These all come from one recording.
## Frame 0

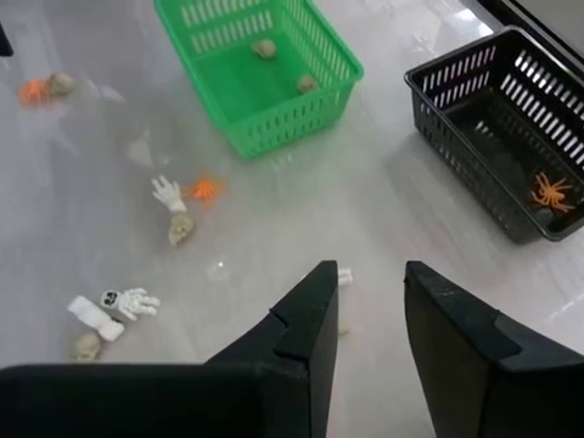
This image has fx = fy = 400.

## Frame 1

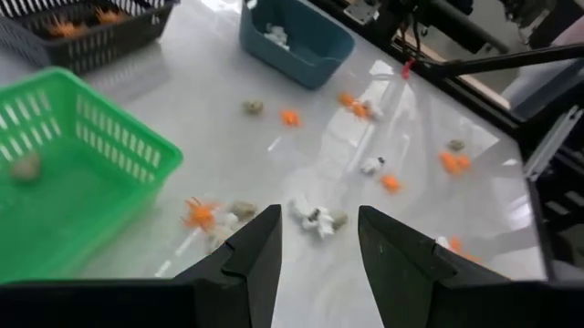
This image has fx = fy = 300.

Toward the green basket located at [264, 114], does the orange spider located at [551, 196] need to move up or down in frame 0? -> up
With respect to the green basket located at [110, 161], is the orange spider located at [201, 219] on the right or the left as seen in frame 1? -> right
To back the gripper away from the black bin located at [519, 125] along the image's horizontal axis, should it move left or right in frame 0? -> left
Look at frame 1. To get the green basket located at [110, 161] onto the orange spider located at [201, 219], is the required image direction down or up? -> down
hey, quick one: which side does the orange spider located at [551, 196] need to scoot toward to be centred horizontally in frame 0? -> left
